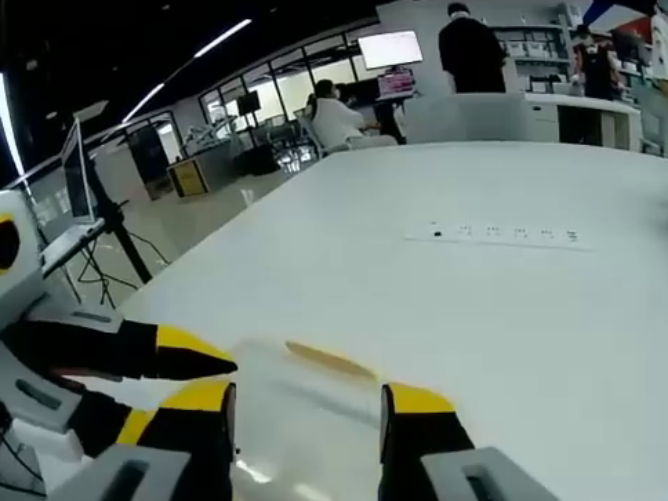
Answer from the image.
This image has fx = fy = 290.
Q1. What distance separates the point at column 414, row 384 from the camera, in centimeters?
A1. Around 21.6 centimeters.

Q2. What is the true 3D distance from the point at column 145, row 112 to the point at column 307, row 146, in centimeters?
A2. Around 358.3 centimeters.

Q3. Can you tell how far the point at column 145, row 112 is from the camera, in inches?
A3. Around 177.7 inches.

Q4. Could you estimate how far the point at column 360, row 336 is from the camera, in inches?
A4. Around 10.9 inches.

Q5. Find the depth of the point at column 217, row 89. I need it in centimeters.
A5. Around 480.6 centimeters.

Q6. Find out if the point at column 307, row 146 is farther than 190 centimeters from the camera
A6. Yep.

